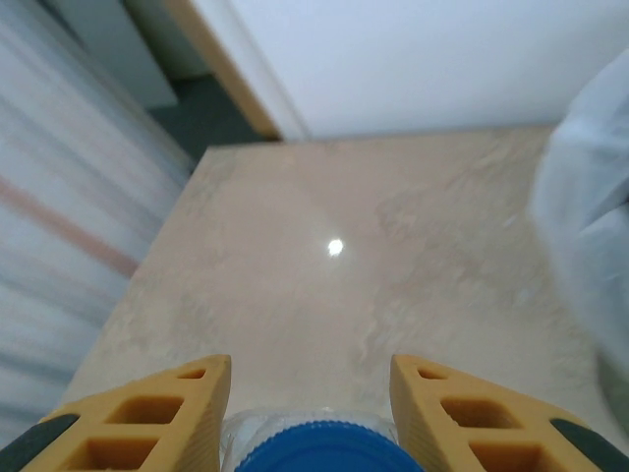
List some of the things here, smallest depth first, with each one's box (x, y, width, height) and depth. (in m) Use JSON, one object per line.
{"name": "white plastic bag", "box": [531, 51, 98, 321], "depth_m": 0.162}
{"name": "striped curtain", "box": [0, 0, 190, 446], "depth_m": 0.713}

